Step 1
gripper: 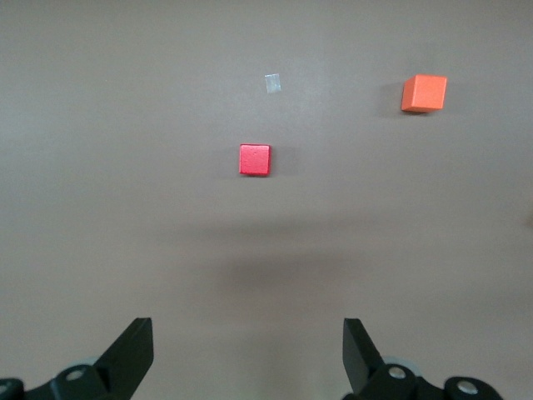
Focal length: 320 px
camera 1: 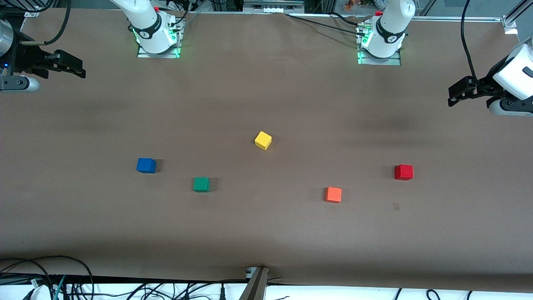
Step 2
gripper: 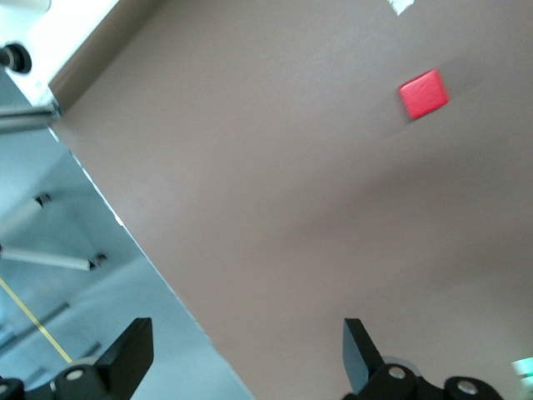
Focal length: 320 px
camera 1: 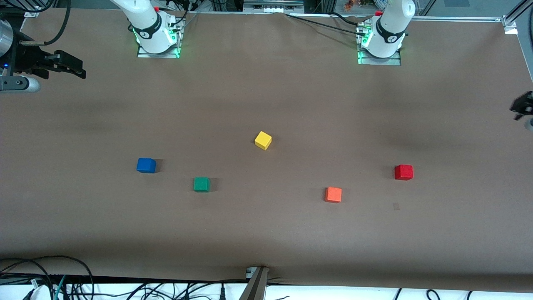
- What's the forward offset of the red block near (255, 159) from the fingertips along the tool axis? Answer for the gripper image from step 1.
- 37.3 centimeters
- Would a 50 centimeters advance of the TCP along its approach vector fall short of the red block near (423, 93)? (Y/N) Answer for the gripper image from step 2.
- N
